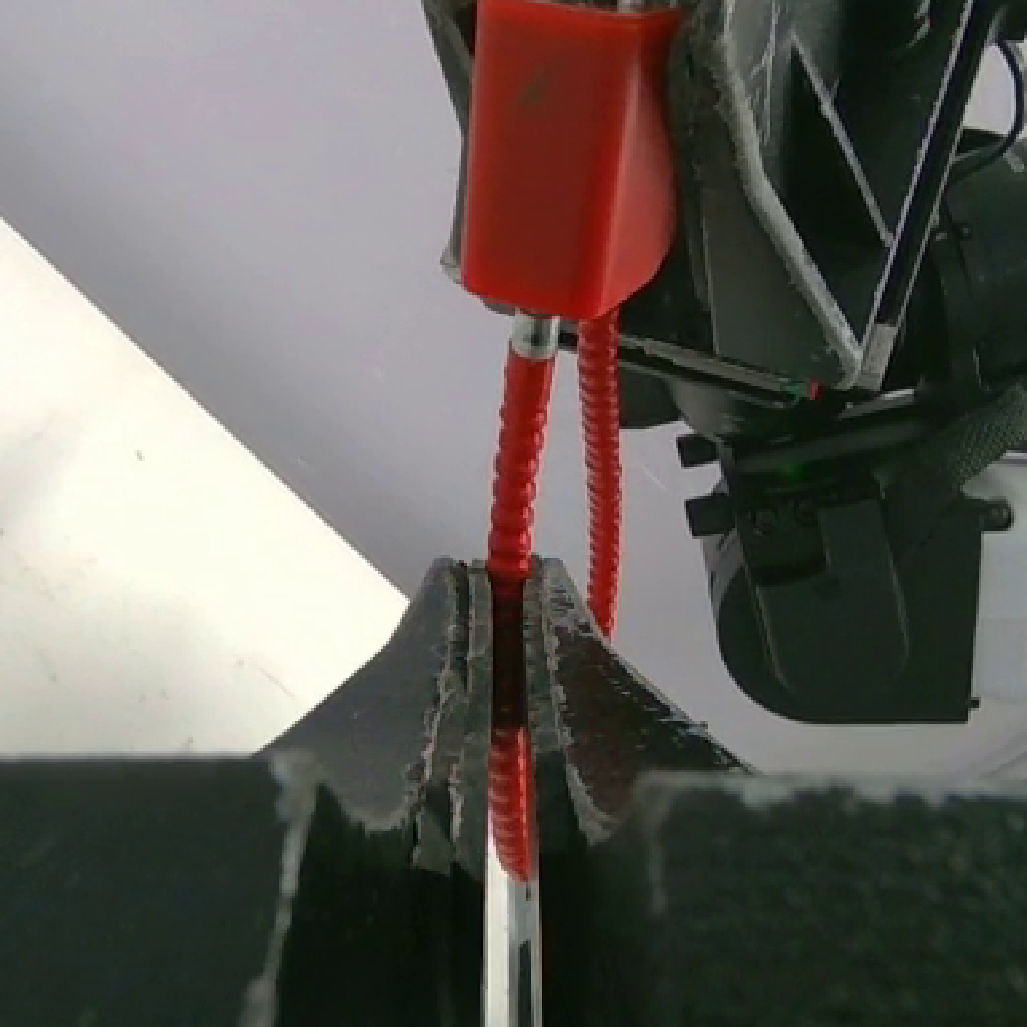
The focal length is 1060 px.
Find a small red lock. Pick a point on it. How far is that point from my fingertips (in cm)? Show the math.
Where the fingertips would meet: pixel (511, 580), depth ≈ 14.9 cm
Small red lock: pixel (572, 172), depth ≈ 10.1 cm
Ahead = object depth - fingertip depth = 10.1 - 14.9 = -4.8 cm
Right of the fingertips ≈ 0.6 cm
Down from the fingertips ≈ -4.5 cm
Total distance = √(ahead² + right² + down²) = √((-4.8)² + 0.6² + (-4.5)²) = 6.6 cm
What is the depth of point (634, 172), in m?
0.10
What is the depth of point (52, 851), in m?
0.03
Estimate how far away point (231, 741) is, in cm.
37.7
